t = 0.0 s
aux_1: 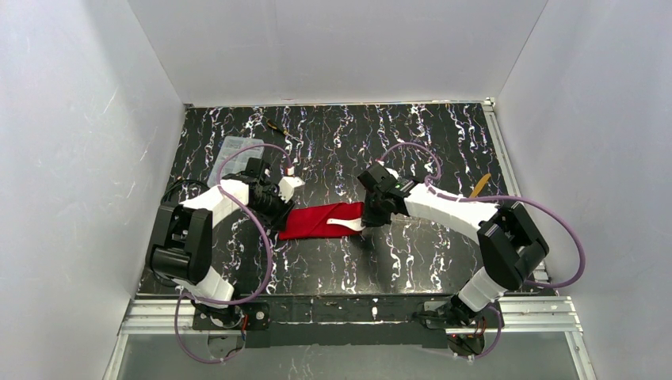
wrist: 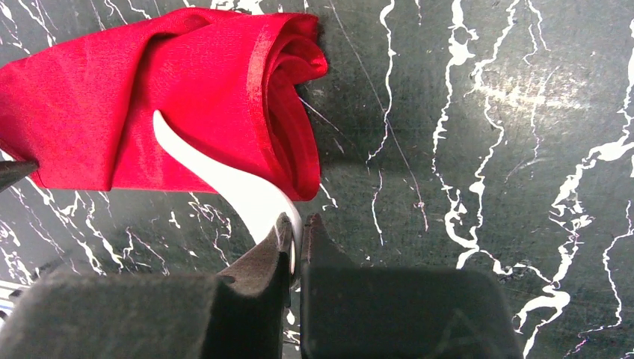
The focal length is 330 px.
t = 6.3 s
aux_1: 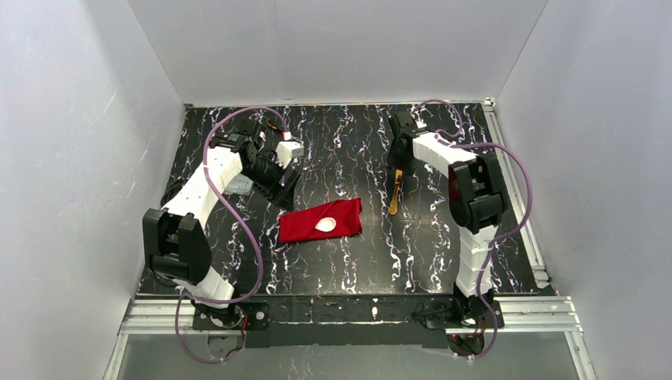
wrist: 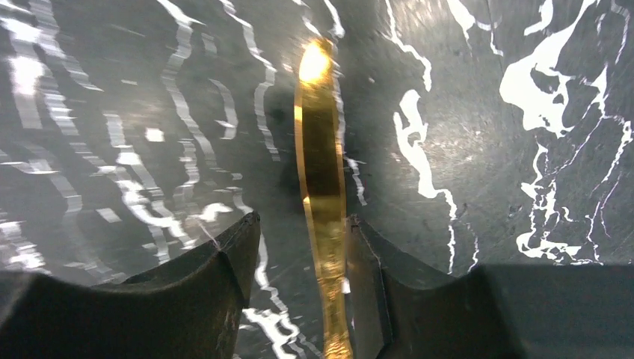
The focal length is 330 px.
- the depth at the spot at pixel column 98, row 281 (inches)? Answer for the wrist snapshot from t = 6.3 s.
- I'd say 7.9 in.
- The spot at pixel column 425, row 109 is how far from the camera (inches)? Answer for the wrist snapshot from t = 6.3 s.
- Approximately 5.6 in.
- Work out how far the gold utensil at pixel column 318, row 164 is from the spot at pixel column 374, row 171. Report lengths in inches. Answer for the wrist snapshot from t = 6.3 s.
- Somewhere around 1.1 in.
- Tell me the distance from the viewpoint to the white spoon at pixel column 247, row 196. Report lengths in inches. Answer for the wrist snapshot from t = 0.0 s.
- I'd estimate 6.2 in.
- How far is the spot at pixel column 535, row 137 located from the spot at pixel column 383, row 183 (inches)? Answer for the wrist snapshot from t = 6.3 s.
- 2.7 in
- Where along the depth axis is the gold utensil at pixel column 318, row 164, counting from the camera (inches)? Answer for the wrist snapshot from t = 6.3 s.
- Depth: 6.0 in.
